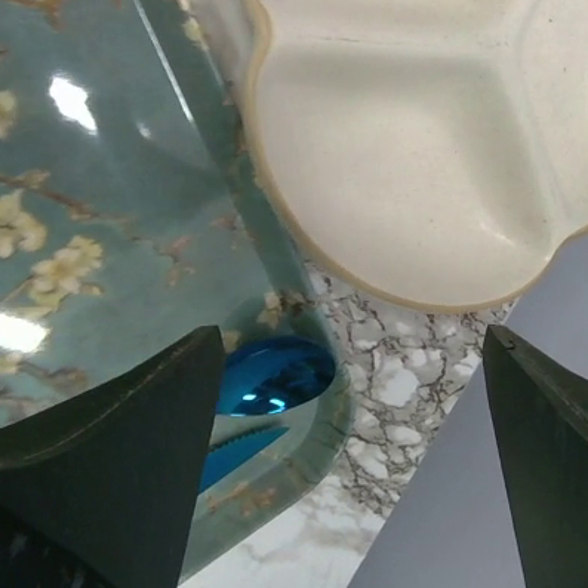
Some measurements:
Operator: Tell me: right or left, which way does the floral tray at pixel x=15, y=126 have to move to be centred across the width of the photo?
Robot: right
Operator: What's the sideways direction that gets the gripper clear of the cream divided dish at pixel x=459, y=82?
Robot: left
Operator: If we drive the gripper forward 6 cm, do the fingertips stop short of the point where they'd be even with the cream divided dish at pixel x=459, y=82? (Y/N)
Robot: Y
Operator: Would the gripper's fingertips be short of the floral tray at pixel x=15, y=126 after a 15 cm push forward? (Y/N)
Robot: N
